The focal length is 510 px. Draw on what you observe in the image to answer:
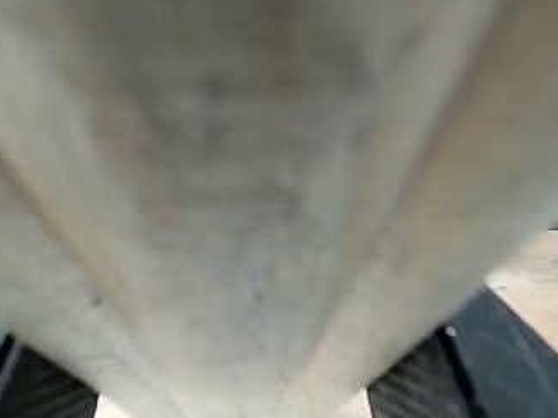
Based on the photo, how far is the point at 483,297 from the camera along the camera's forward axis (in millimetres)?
68

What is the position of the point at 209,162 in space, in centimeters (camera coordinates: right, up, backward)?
(-0.6, 0.4, -4.3)

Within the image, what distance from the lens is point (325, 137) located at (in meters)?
0.042

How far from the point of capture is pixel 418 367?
0.068m

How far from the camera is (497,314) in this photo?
66 mm

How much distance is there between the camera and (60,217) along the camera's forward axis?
0.049 m

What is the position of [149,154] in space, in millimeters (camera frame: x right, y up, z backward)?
(-11, 4, -41)

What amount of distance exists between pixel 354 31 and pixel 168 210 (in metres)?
0.022

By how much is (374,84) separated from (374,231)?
0.018 m

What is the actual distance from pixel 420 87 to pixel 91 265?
3.8 cm

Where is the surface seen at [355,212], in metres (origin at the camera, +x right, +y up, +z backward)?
(0.007, 0.000, -0.049)

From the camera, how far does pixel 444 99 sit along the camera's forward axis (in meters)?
0.042

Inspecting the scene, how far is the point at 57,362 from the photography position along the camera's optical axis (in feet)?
0.226

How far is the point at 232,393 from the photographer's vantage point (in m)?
0.073

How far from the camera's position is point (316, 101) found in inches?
1.57
